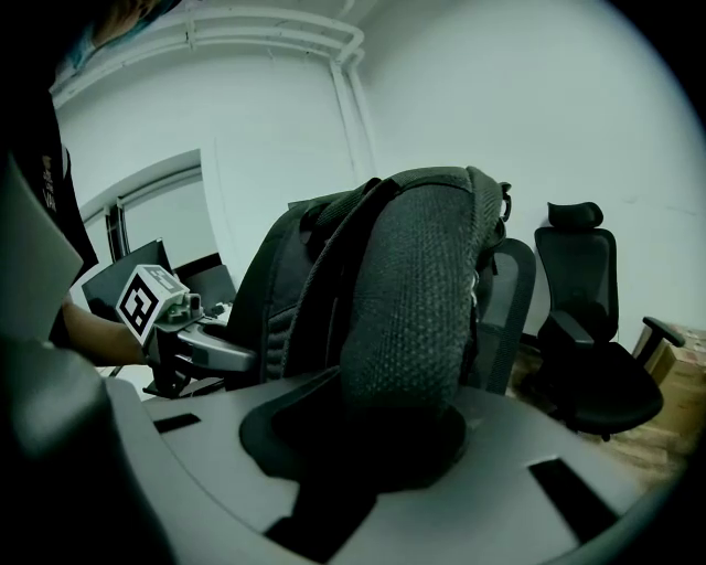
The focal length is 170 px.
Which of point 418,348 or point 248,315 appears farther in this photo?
point 248,315

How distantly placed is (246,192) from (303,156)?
0.539 metres

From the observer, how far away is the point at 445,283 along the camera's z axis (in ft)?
0.233

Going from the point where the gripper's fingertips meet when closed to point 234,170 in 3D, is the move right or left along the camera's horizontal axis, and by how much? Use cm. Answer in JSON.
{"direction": "left", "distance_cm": 83.5}

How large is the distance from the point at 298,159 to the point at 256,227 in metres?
0.637

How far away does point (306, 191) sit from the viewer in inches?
45.87

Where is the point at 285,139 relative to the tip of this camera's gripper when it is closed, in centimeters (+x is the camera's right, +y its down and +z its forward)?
(-53.9, -118.6, 89.3)

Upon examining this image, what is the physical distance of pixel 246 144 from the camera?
870 millimetres

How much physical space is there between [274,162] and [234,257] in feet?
2.481

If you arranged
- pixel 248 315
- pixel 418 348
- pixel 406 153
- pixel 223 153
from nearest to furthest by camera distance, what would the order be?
pixel 418 348 < pixel 248 315 < pixel 223 153 < pixel 406 153

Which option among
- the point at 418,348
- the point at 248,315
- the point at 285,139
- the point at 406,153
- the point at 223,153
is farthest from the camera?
the point at 406,153

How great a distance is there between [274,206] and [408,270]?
1284 mm

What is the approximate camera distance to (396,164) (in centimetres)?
130.8

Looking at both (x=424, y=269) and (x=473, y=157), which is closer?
(x=424, y=269)

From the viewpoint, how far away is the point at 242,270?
1.012m

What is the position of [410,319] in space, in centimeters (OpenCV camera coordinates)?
(2.5, 1.6, 7.1)

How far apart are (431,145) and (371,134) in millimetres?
662

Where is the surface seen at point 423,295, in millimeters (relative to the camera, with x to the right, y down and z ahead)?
(31, 5, 73)

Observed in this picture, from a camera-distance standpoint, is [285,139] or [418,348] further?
[285,139]

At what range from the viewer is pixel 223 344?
0.154 m

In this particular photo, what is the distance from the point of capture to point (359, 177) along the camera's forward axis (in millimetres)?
1331

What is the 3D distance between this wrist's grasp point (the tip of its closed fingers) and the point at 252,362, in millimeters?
130

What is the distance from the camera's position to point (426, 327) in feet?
0.218

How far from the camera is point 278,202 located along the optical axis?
107.7 cm

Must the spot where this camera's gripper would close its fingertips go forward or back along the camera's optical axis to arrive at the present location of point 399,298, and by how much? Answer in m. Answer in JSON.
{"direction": "back", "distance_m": 0.028}

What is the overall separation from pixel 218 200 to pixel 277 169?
47.4cm

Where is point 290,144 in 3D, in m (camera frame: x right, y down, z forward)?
(-0.506, -1.104, 1.030)
